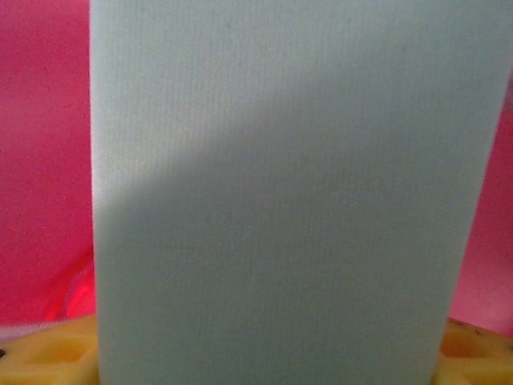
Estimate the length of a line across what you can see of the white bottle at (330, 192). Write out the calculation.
Real size ~ 5.9 cm
Edges: (93, 192), (478, 192)
Size in pixels = 478 - 93 = 385 px
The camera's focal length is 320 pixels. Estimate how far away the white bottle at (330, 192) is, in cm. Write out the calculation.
Distance = focal length * real size / size in pixels = 320 * 5.9 / 385 = 4.9 cm
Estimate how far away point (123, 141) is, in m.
0.047
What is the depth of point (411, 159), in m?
0.046
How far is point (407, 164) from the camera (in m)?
0.047
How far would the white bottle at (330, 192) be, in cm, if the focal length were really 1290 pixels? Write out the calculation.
Distance = focal length * real size / size in pixels = 1290 * 5.9 / 385 = 19.8 cm
